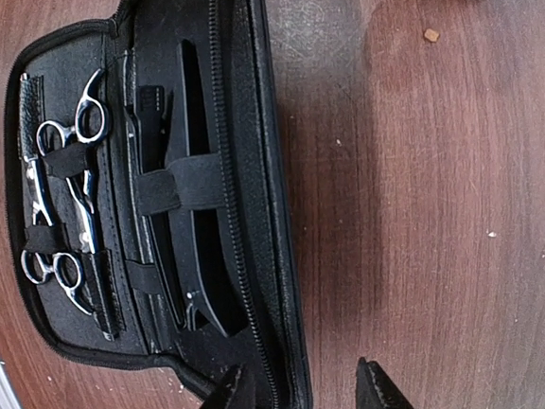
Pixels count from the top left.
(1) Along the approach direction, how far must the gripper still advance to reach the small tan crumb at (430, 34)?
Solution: 5 inches
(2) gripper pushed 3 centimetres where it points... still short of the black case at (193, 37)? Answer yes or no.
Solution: yes
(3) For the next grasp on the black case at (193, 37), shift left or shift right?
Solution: left
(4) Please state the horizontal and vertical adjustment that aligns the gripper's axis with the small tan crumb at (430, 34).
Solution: right 3 inches, up 5 inches
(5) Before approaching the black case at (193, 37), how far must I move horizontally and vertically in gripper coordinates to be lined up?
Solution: left 2 inches, up 4 inches
